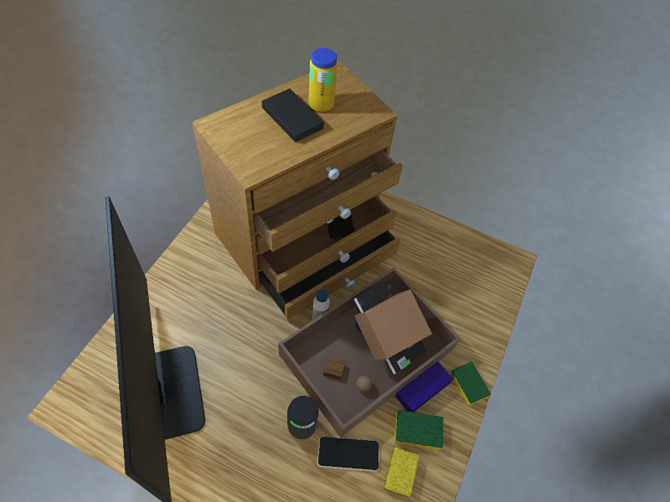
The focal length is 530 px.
How far is the spot at x=198, y=396 from the sponge @ x=401, y=472? Reply in plain English.
Answer:
Close to 0.51 m.
Give the depth of the spot at x=57, y=190 relative to the camera. Reply in plain English.
Answer:
2.52 m from the camera.
I'm trying to tell which is farther from the camera, the spot at x=120, y=161 or the jar @ x=302, y=417. Reply in plain English.
Answer:
It's the spot at x=120, y=161.
Tell me the distance between the camera and the sponge @ x=401, y=472. Reply in plain English.
Answer:
Around 1.22 m.
need distance the block @ x=424, y=387 to the jar @ x=302, y=417
Reply in plain English.
Answer:
About 0.33 m.
Less than 0.77 m from the camera: is that where the block @ x=424, y=387 is?
Answer:
No
